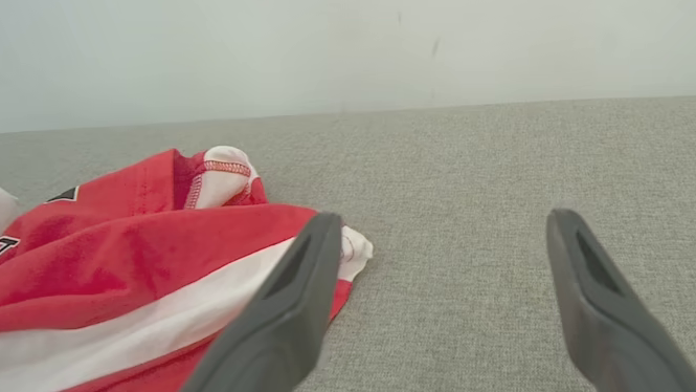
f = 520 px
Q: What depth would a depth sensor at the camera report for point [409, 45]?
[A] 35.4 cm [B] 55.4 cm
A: B
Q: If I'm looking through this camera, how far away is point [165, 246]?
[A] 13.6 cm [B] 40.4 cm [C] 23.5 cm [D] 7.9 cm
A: C
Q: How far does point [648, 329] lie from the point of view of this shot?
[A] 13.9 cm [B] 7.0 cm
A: B
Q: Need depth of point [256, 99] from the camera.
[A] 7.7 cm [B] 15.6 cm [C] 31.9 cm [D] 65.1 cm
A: D
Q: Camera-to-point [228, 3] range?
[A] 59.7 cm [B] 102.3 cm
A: A
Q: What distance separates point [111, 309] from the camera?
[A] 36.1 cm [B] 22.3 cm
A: B
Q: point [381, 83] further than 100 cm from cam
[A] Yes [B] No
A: B
